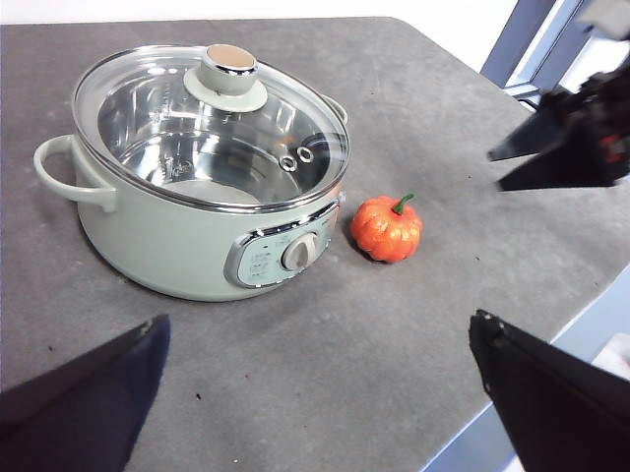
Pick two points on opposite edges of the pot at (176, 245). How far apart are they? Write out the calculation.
Physical size ≈ 25.2 cm
Edge pixels: (72, 97), (328, 245)
Apparent size = √((328 - 72)² + (245 - 97)²) = 296 px
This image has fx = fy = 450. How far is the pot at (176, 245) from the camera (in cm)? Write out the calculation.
Distance = focal length · physical size / apparent size = 450 · 25.2 / 296 = 38.3 cm
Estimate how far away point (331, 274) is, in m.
0.502
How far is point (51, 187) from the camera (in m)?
0.323
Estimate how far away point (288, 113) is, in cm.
49.0
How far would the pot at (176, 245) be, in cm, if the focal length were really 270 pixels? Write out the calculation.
Distance = focal length · physical size / apparent size = 270 · 25.2 / 296 = 23.0 cm
